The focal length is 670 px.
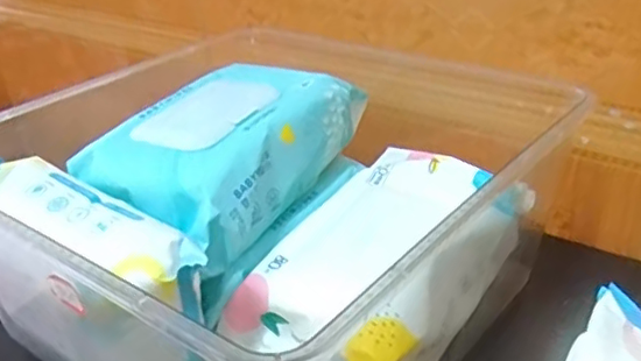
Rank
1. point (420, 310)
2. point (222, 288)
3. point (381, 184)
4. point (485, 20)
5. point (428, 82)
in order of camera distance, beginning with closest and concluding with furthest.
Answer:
point (420, 310)
point (222, 288)
point (381, 184)
point (485, 20)
point (428, 82)

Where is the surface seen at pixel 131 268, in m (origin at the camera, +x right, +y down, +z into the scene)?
(-0.091, 0.042, 0.321)

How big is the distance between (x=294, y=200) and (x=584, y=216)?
0.232 metres

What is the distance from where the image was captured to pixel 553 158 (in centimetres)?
51.3

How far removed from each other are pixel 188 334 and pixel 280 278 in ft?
0.538

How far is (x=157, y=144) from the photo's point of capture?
1.351 ft

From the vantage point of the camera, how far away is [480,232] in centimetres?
40.5

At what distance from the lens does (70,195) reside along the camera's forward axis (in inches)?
15.07

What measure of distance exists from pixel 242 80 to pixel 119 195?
133mm

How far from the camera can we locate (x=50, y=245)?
0.952 ft

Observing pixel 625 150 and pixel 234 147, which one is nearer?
pixel 234 147

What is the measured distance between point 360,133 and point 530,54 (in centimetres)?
16.3

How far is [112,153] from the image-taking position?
1.394 ft

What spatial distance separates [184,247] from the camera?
0.335 m

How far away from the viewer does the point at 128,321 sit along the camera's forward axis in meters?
0.335

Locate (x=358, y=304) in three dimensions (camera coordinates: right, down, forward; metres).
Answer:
(0.014, 0.045, 0.242)

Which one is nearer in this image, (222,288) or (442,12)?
(222,288)

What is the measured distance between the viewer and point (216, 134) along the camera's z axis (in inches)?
16.51

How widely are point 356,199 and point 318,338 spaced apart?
222 millimetres

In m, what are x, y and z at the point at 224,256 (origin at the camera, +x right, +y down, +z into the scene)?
(-0.057, 0.045, 0.396)

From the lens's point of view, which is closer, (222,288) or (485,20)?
(222,288)

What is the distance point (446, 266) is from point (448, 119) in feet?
0.703

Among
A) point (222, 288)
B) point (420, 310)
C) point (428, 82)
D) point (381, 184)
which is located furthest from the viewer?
point (428, 82)
